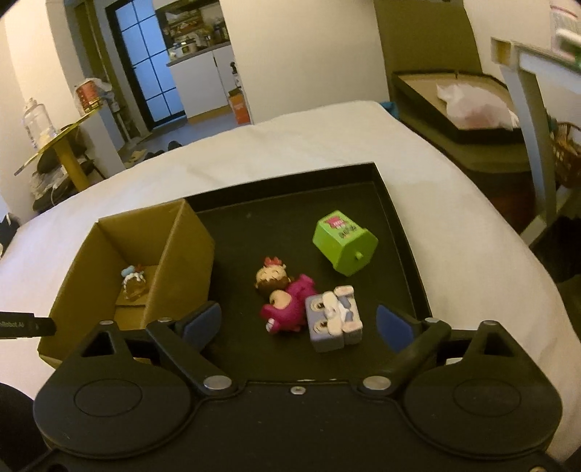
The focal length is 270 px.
Question: Measure the spot at 496,61 to the spot at 126,41, straight line. [centimeters]
Answer: 354.5

Question: How far is the spot at 104,68 from where the picture was taken? [centimeters]
Answer: 204.7

Question: Quick one: how much further out is the spot at 296,17 than the spot at 489,94? [centimeters]
Answer: 70.6

Question: Compute the depth of the spot at 158,187 in camera coordinates. [centimeters]
Answer: 54.0

Question: How far does the camera sit from the spot at 126,41? [centimeters]
Answer: 200.6

Question: What's the as-the-crow-flies distance from the spot at 104,68 to the spot at 158,187? [centimeters]
Answer: 310.7

Question: In this picture, how far from the camera is the spot at 496,61? [centimeters]
Answer: 22.2

Question: What's the camera depth reading for the spot at 235,122? [centimeters]
Answer: 214.6

